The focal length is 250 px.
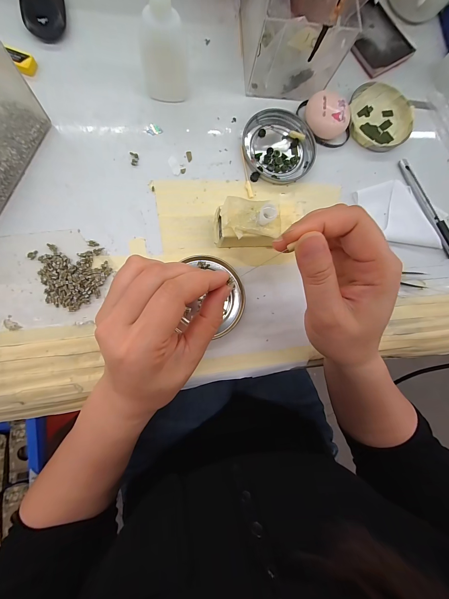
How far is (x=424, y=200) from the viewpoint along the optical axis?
28.3 centimetres

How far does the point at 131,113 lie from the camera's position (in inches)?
9.81

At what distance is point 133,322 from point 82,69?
281mm

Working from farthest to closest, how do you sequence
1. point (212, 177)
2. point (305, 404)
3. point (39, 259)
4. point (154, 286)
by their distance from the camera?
point (305, 404), point (212, 177), point (39, 259), point (154, 286)

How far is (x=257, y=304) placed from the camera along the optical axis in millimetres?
251

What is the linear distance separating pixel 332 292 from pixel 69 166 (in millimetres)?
263

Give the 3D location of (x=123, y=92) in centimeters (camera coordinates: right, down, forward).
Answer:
(-10.3, -20.9, 24.9)

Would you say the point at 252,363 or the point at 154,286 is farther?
the point at 252,363

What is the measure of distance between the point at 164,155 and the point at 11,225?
6.23 inches

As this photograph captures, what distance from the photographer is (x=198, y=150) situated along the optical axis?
257mm

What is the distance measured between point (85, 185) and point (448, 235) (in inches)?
15.47

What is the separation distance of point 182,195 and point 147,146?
0.198 feet

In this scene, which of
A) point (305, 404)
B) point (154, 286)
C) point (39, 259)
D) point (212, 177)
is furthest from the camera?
point (305, 404)

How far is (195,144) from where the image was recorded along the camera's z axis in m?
0.26

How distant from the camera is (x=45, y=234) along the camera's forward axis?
0.23 metres

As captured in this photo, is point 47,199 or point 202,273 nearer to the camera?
point 202,273

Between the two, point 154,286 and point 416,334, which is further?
point 416,334

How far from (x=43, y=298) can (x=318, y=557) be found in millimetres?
275

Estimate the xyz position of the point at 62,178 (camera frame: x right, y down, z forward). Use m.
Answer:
(-0.155, -0.115, 0.235)

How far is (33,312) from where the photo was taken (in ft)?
0.72

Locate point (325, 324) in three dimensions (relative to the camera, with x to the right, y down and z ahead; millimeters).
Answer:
(64, 16, 157)

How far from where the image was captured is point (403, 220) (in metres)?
0.28

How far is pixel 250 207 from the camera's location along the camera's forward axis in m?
0.22
